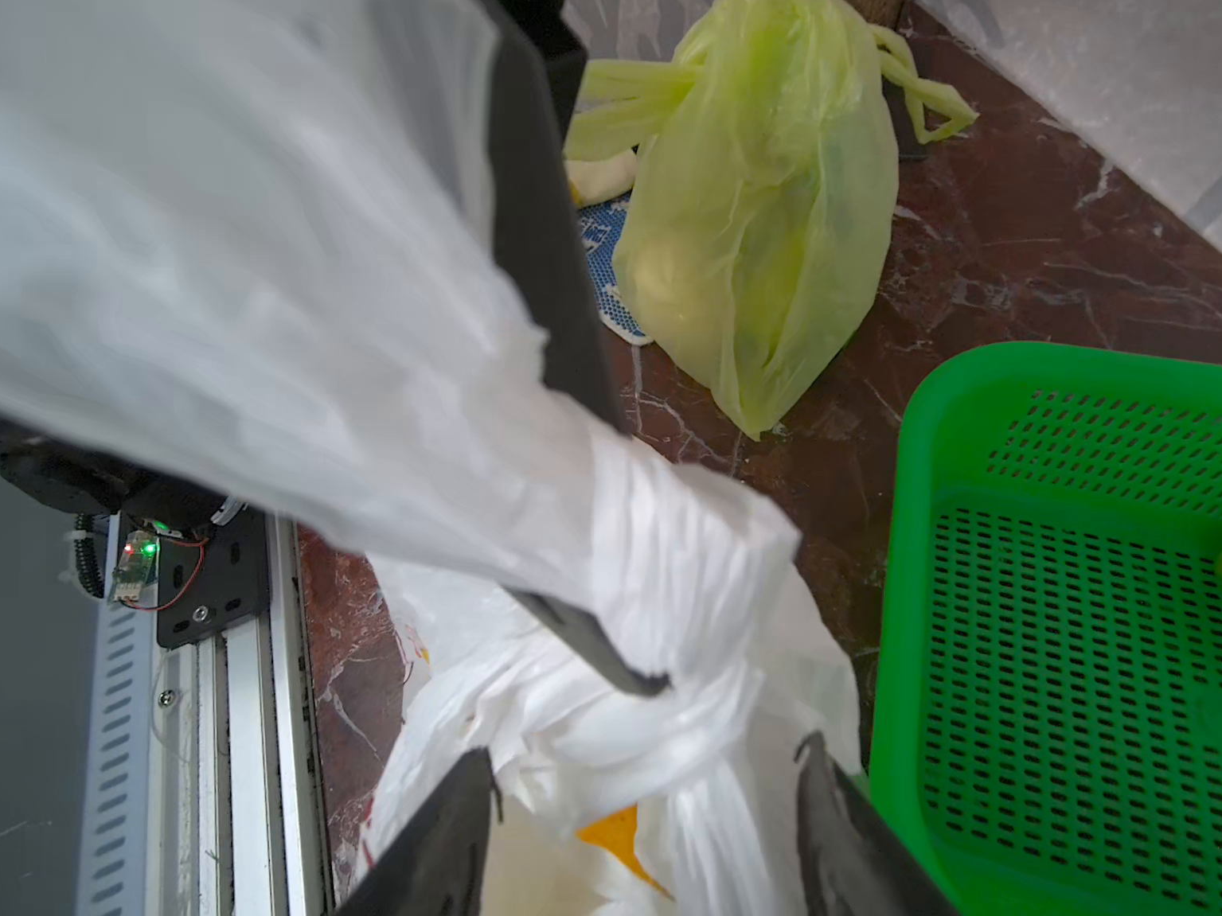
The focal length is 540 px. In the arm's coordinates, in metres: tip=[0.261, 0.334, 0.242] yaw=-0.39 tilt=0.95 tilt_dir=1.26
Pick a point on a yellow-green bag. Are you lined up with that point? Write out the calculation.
Yellow-green bag: at (750, 253)
Going straight down, the gripper lands at: (643, 773)
Error right in the image ~ 0.050 m
Error up in the image ~ 0.250 m
Image right, in the arm's axes = (cos(yaw), sin(yaw)) = (cos(-0.39), sin(-0.39)) = (0.925, -0.380)
Image up, in the arm's axes = (-sin(yaw), cos(yaw)) = (0.380, 0.925)
Move = error right * image right + error up * image up = 0.050 * (0.925, -0.380) + 0.250 * (0.380, 0.925) = (0.141, 0.212) m
New position = tip + move = (0.261, 0.334) + (0.141, 0.212) = (0.402, 0.546) m
Length of the move = sqrt(0.141**2 + 0.212**2) = 0.255 m
Lined up (within 0.02 m)? 0.255 >= 0.02, so no
